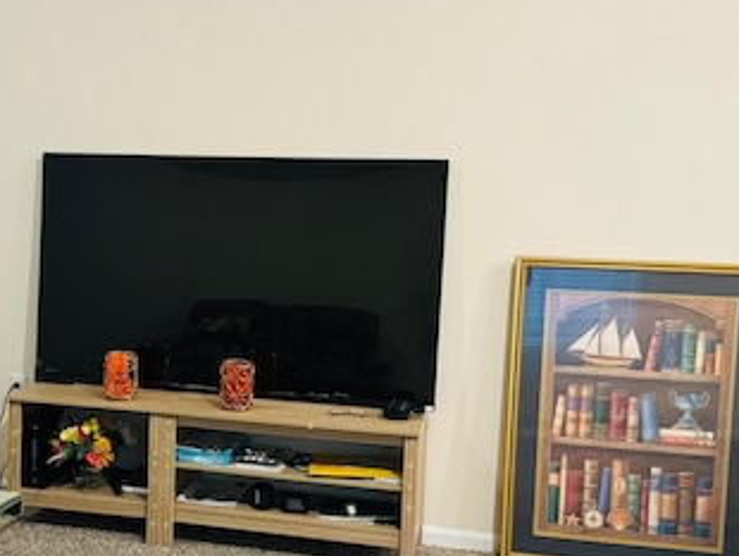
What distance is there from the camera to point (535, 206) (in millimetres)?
3805

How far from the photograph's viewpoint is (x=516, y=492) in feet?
12.4

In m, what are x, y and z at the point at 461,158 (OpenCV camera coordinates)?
(0.30, -0.39, 3.83)

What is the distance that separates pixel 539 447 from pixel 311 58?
151 cm

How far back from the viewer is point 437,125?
3831 millimetres

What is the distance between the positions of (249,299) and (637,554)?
1504 mm

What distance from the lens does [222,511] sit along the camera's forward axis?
3682 millimetres

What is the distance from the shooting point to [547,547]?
376 centimetres

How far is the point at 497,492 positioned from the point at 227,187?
4.52 feet

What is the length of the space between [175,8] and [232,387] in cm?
135

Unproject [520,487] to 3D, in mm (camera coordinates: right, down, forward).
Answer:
(490, 690, 3789)

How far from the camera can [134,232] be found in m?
3.92

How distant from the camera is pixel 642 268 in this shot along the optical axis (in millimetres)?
3728

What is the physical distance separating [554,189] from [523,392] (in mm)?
668

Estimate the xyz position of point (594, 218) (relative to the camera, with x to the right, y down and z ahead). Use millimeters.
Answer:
(715, -189, 3782)

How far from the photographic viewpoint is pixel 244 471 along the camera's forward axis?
12.1 ft

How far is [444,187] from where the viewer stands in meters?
3.77

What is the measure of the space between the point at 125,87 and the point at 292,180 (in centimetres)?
71
